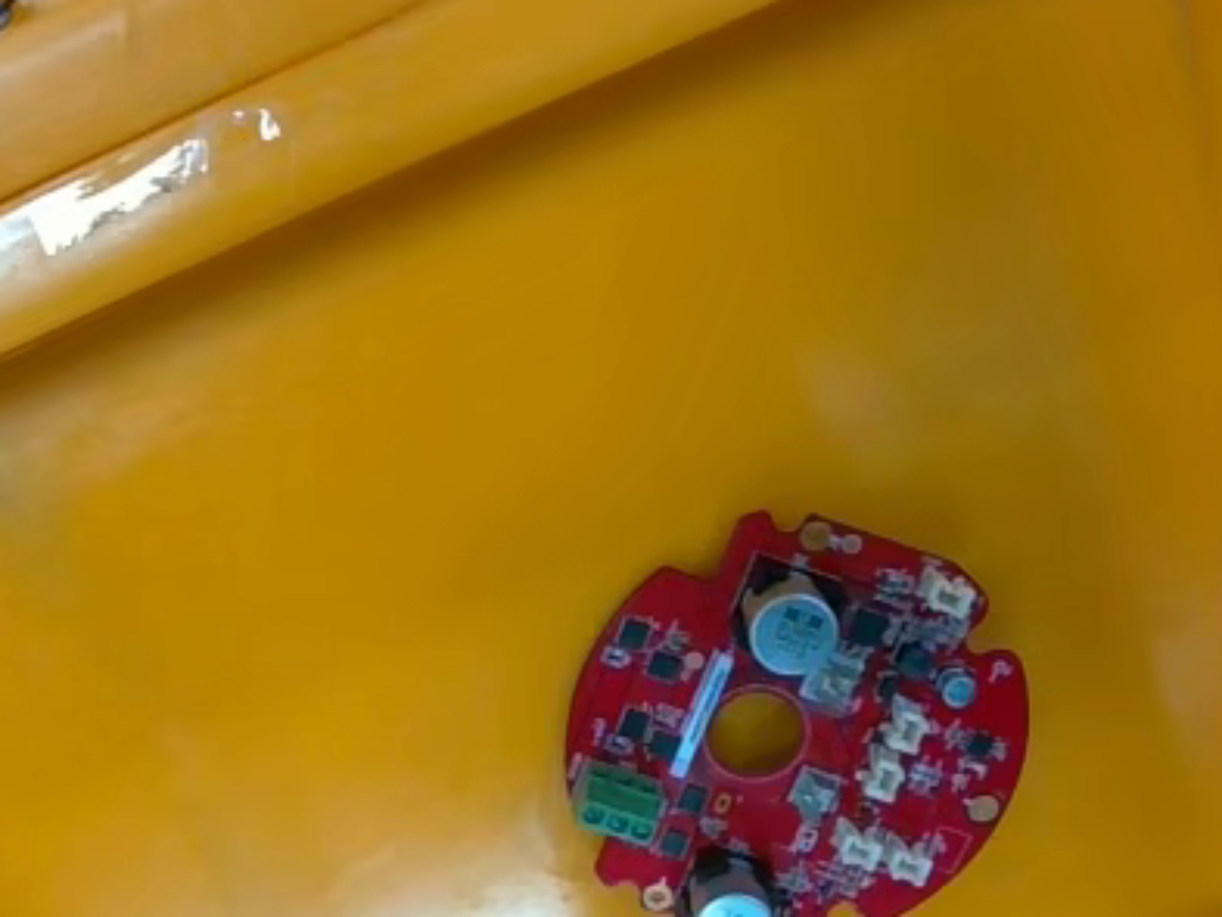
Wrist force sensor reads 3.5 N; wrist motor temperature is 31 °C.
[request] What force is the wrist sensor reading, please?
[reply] 3.5 N
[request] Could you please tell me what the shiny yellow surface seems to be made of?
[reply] Smooth, glossy plastic
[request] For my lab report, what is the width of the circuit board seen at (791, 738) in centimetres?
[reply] 9.0 centimeters
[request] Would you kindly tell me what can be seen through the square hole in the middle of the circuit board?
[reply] The hole is actually round, and the yellow surface shows through it.
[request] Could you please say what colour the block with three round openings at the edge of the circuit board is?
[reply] The block with three round openings is green.
